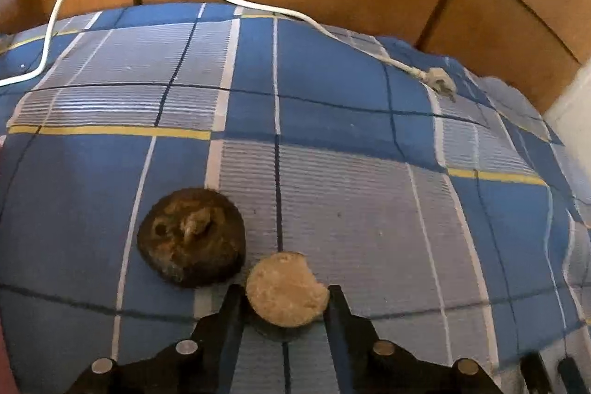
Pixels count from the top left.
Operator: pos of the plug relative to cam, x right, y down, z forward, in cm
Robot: (15.7, -13.8, 23.3)
